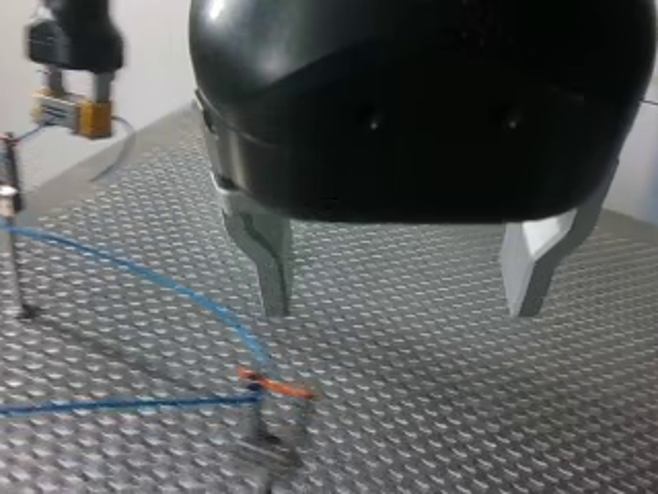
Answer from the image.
Based on this photo, what's the distance between the spot at pixel column 344, row 328 and the spot at pixel column 52, row 221? (in inches) A rough figure will do.
About 13 in apart.
the camera and the spot at pixel column 52, row 221 less than 10 in apart? Write 1 for yes and 0 for no.
0
Depth of the spot at pixel column 313, row 443 from the viewer? (in inches) A rough figure will do.
Looks like 18 in.
Find the real distance, not the image one, between the spot at pixel column 313, row 443 and the spot at pixel column 68, row 182. (in inches) A rough figure will do.
I'd say 17 in.
Tell me how far into the scene the spot at pixel column 484, row 326 sits, measured from the camera. (in inches) A rough figure will do.
Around 24 in.
Determine the distance from the spot at pixel column 272, row 451 to the spot at pixel column 33, row 301. (in inches) A rough figure will do.
I'd say 13 in.
what depth is the spot at pixel column 344, row 328 at
(in inches) A rough figure will do.
Estimated at 23 in.
